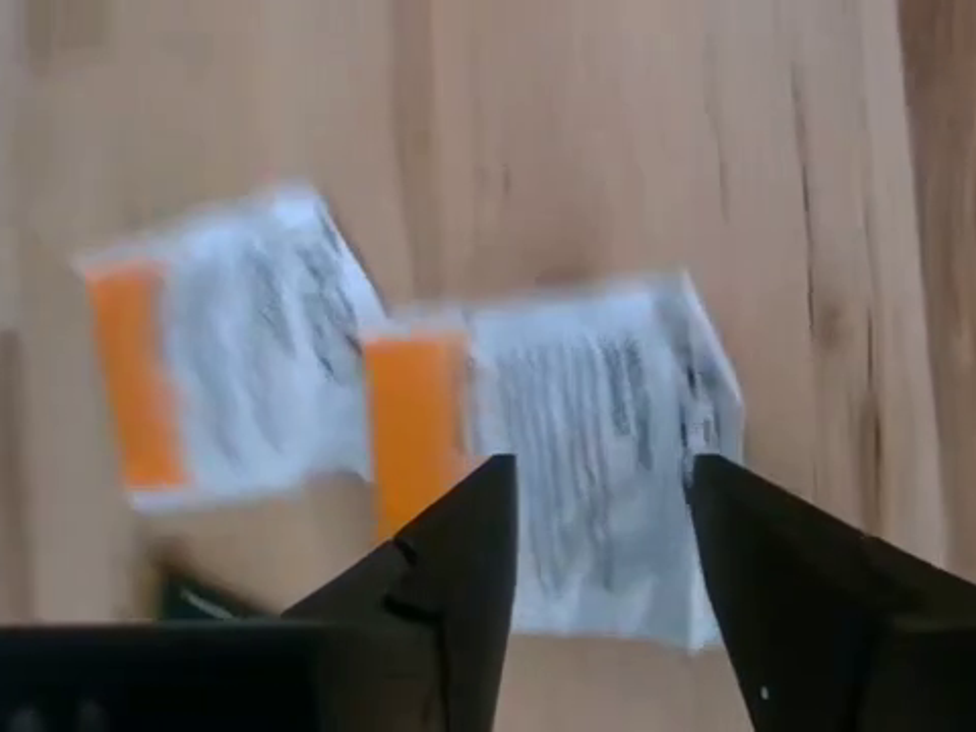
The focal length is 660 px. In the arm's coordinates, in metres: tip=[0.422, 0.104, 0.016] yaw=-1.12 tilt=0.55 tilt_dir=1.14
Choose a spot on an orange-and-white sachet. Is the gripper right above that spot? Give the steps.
Orange-and-white sachet: pixel (562, 440)
Going straight down, the gripper lands at: (633, 471)
Gap right in the image ≈ -0.014 m
Gap up in the image ≈ 0.006 m
Image right, in the arm's axes = (cos(yaw), sin(yaw)) = (cos(-1.12), sin(-1.12)) = (0.436, -0.900)
Image up, in the arm's axes = (-sin(yaw), cos(yaw)) = (0.900, 0.436)
Move = gap right × image right + gap up × image up = -0.014 × (0.436, -0.900) + 0.006 × (0.900, 0.436) = (-0.001, 0.015) m
New position = tip + move = (0.422, 0.104) + (-0.001, 0.015) = (0.421, 0.119) m
Length of the move = √((-0.001)² + 0.015²) = 0.015 m
Lined up (within 0.02 m)? 0.015 < 0.02, so yes
